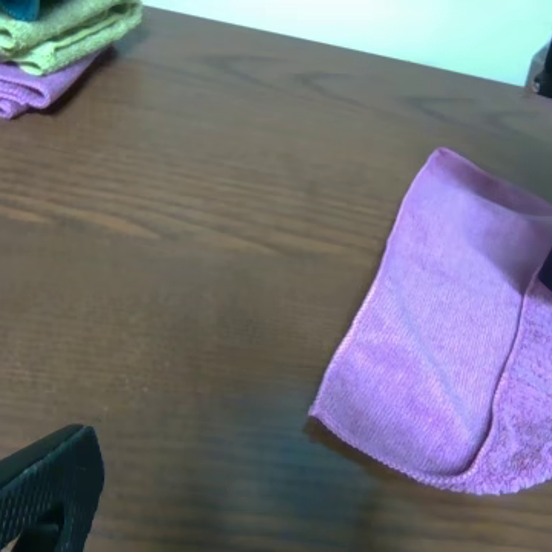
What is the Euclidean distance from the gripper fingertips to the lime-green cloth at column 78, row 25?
approximately 418mm
